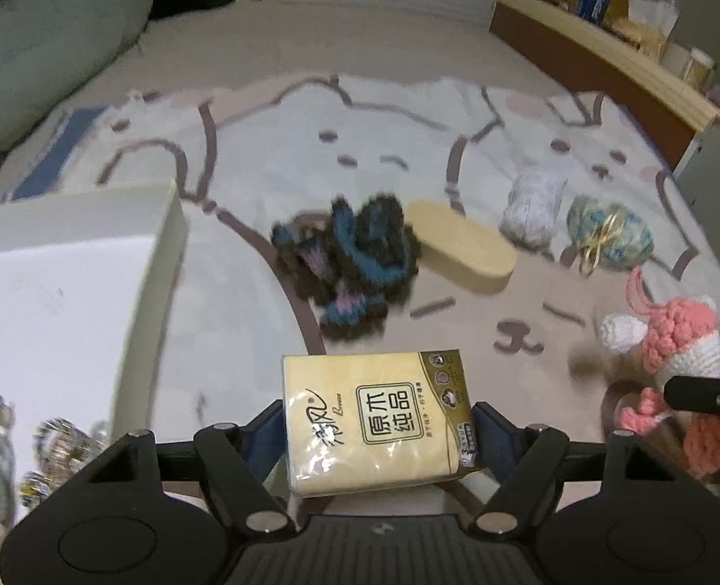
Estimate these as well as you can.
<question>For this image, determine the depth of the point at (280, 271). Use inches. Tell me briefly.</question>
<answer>Looking through the camera, the point at (280, 271) is about 10.0in away.</answer>
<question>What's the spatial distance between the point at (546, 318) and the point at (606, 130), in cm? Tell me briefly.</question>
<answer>Measured in 3D, the distance from the point at (546, 318) to the point at (606, 130) is 33.5cm.</answer>
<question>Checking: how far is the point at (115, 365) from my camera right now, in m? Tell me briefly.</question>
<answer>The estimated depth of the point at (115, 365) from the camera is 0.198m.</answer>
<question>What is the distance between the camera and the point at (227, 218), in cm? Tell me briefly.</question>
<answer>Along the camera's viewing axis, the point at (227, 218) is 28.2cm out.</answer>
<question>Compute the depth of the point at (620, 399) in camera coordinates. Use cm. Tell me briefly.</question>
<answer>From the lens, the point at (620, 399) is about 20.9cm away.</answer>
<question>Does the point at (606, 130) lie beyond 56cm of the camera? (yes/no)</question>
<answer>no</answer>
